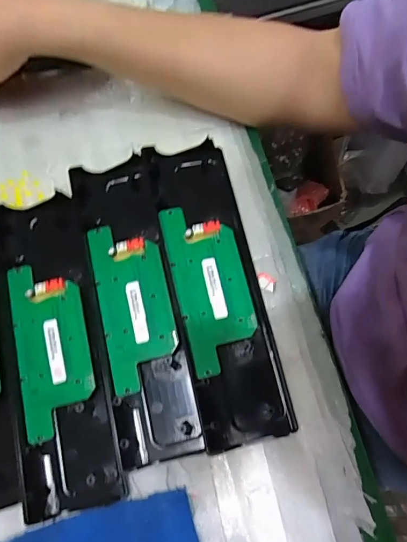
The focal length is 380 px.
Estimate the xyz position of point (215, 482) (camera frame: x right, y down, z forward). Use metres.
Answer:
(0.008, 0.154, 0.255)

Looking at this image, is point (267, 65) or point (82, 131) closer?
point (267, 65)

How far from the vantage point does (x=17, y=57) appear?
1.128 feet

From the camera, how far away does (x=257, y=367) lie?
276 millimetres

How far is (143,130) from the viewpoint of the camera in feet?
1.238

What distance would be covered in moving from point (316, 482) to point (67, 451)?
184 mm

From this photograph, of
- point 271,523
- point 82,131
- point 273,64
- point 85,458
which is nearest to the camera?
point 271,523

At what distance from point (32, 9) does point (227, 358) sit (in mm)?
287

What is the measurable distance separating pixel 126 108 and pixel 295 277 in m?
0.225

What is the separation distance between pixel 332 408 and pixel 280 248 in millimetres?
138

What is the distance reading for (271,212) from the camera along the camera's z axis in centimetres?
33.6

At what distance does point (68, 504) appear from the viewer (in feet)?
0.855

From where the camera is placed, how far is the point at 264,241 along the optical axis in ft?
1.069

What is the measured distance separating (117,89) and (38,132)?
8.2cm

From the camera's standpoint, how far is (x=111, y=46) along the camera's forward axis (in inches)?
13.31

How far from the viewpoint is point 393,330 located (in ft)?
1.105

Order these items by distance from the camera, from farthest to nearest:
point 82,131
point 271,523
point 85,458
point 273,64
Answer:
point 82,131 → point 273,64 → point 85,458 → point 271,523

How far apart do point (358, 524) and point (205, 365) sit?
0.158 meters

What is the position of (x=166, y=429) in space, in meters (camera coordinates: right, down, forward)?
(-0.027, 0.120, 0.274)

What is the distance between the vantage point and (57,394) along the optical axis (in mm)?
289

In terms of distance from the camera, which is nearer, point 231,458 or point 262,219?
point 231,458

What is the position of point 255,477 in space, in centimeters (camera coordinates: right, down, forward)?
(3.8, 15.0, 25.1)

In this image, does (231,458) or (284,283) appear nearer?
(231,458)
